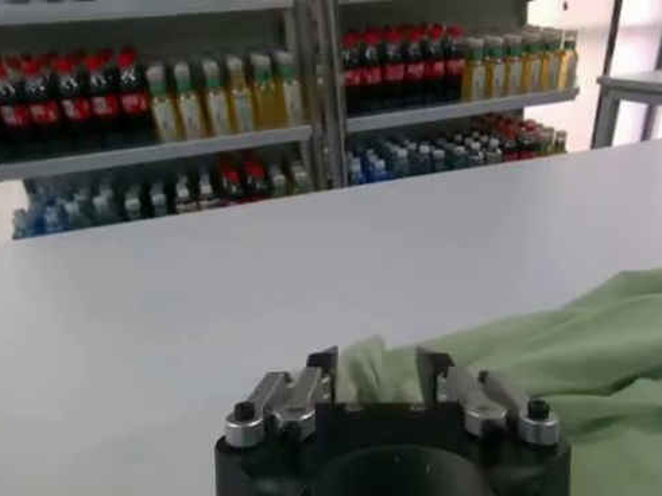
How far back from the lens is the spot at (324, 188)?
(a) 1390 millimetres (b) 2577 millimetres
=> (a) 1390 millimetres
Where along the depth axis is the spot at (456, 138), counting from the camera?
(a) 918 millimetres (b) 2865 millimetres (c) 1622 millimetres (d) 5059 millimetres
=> (c) 1622 millimetres
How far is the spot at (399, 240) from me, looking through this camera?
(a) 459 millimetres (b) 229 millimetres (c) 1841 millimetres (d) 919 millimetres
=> (a) 459 millimetres
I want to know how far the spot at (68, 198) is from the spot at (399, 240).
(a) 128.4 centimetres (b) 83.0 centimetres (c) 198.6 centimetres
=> (a) 128.4 centimetres
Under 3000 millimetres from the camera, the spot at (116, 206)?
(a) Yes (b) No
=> (a) Yes
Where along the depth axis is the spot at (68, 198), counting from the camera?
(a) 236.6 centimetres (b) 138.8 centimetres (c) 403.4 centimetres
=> (b) 138.8 centimetres
